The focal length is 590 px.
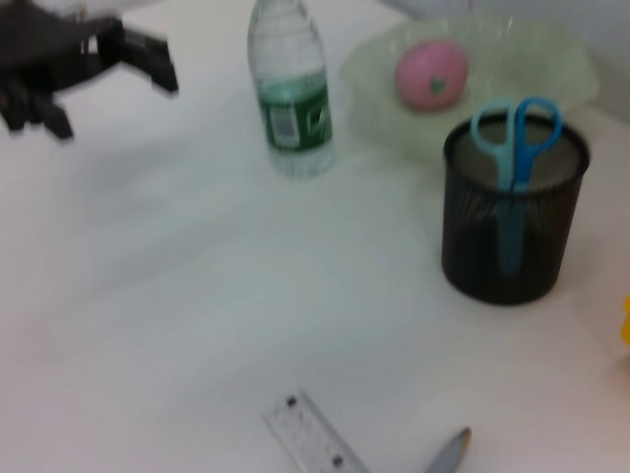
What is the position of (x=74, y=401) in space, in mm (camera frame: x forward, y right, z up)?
(379, -156, -103)

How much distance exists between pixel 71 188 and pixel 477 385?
399 millimetres

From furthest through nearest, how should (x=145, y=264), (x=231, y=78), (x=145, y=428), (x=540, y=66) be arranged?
(x=231, y=78) → (x=540, y=66) → (x=145, y=264) → (x=145, y=428)

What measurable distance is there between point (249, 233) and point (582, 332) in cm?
25.2

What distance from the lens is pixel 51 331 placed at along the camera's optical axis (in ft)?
1.394

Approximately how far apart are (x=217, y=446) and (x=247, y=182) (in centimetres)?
25.1

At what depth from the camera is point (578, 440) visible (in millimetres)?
326

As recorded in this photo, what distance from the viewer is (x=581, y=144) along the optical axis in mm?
356

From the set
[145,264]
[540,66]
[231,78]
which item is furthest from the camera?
[231,78]

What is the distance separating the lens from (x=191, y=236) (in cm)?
48.3

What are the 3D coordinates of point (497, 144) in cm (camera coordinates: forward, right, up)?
(39.3, 11.5, 6.1)

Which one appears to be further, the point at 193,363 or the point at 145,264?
the point at 145,264

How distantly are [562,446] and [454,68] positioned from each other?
347mm

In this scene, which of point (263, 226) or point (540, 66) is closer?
point (263, 226)

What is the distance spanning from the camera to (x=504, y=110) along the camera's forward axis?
387mm

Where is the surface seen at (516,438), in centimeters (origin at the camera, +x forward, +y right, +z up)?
(33.1, 10.7, -11.0)

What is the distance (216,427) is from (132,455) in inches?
1.94

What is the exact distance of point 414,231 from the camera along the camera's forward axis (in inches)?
18.18

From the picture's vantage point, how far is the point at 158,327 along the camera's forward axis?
0.417m

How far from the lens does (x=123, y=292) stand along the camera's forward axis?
446 millimetres

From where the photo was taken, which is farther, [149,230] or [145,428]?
[149,230]

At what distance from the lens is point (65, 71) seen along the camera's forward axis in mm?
396

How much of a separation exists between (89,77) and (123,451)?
9.73 inches
